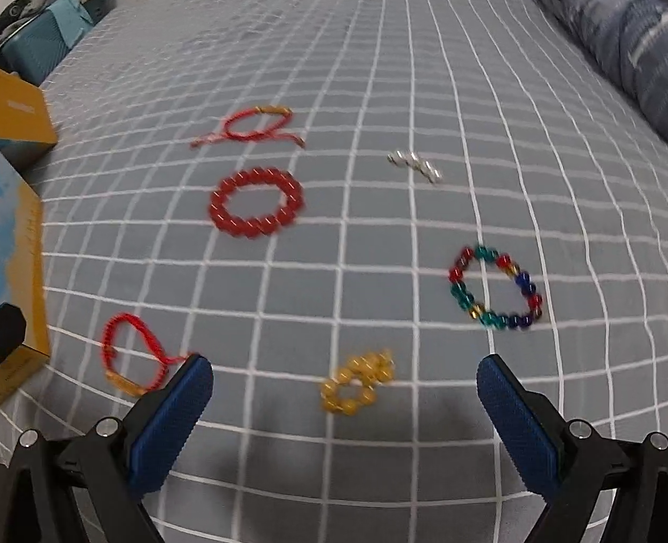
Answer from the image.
nearest pick (the surface at [513, 248], the surface at [392, 4]) ... the surface at [513, 248]
the surface at [622, 212] camera distance ... 207 mm
spatial distance the surface at [93, 231] to the surface at [513, 248] ... 363 mm
